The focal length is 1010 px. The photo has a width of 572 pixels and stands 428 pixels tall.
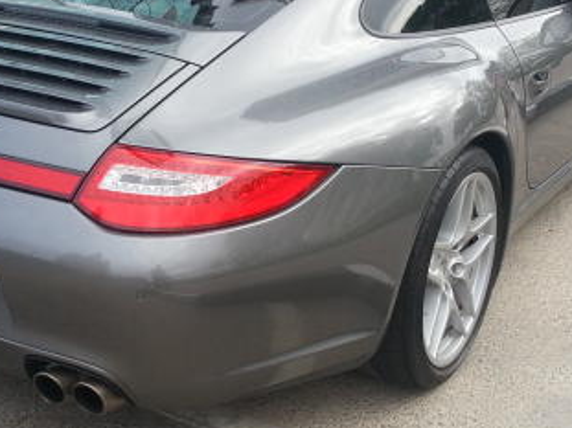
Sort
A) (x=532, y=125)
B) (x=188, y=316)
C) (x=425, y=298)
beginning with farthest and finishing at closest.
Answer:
1. (x=532, y=125)
2. (x=425, y=298)
3. (x=188, y=316)

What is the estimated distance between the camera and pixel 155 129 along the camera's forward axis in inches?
88.5

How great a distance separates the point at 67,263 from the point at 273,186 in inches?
18.7

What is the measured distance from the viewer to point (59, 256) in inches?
84.1

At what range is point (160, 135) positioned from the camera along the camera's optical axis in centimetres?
224

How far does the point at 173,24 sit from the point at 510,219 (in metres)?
1.33

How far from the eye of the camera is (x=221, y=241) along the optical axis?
215 centimetres

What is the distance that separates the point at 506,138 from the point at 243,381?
3.97 ft

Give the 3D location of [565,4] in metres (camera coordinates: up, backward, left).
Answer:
(0.81, -3.87, -1.07)

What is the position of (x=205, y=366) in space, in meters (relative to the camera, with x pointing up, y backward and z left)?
(-0.34, -2.25, 0.18)

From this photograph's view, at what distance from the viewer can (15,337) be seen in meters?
2.25

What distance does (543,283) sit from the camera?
384cm

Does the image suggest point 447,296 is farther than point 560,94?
No

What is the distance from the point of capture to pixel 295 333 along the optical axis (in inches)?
93.0

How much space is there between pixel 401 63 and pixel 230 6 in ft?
1.58

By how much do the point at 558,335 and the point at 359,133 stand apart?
1.40 m

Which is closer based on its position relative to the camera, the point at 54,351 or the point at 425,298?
the point at 54,351

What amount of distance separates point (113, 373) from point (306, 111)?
75 cm

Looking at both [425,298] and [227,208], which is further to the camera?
[425,298]

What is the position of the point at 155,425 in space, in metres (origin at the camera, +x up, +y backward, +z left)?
(-0.58, -2.78, 0.36)

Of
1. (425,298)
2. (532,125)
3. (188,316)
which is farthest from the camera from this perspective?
(532,125)

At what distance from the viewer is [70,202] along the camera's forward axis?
217 cm

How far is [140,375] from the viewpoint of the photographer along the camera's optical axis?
7.27 feet
